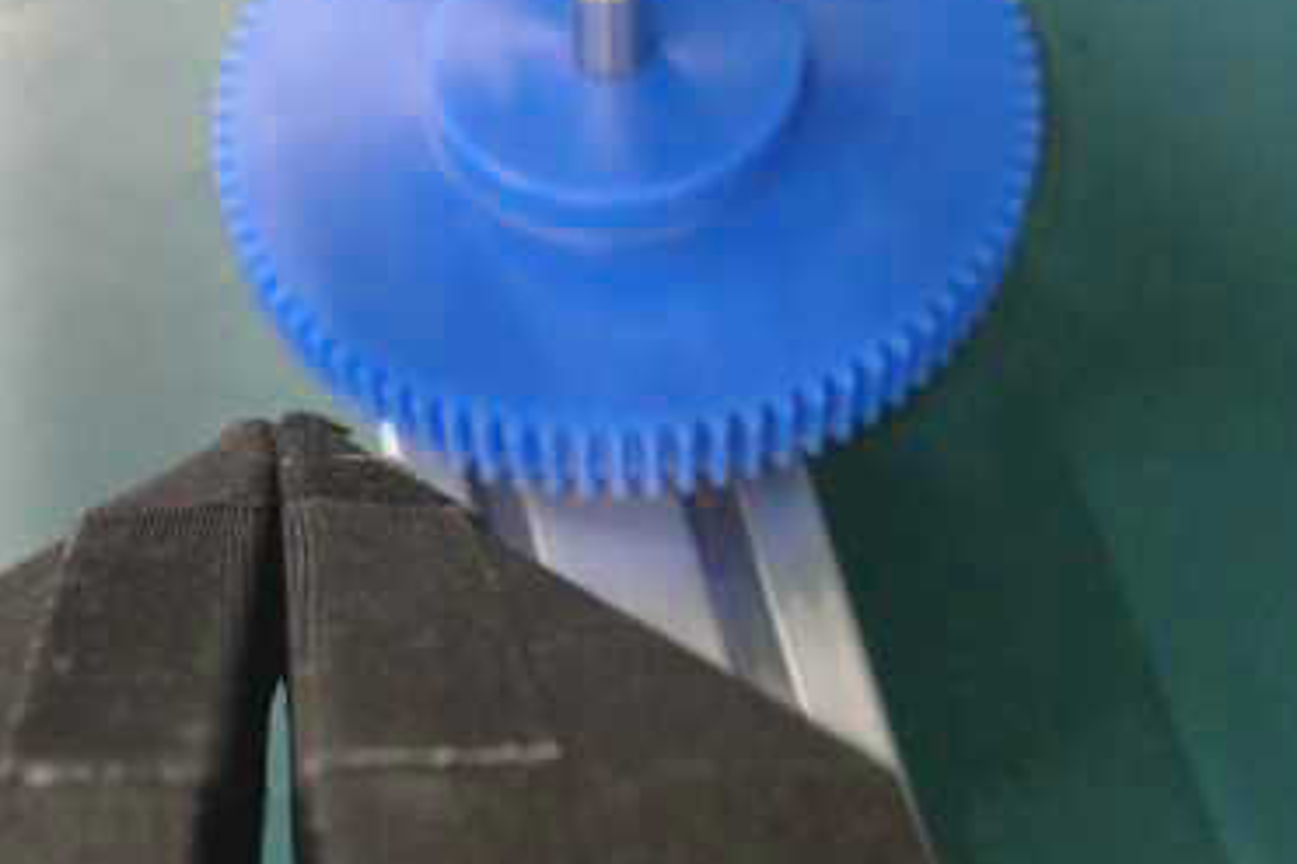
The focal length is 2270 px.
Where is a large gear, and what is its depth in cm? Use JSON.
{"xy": [662, 281], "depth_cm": 31.2}
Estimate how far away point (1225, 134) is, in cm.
36.8
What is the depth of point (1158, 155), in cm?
36.8
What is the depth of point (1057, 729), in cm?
32.2
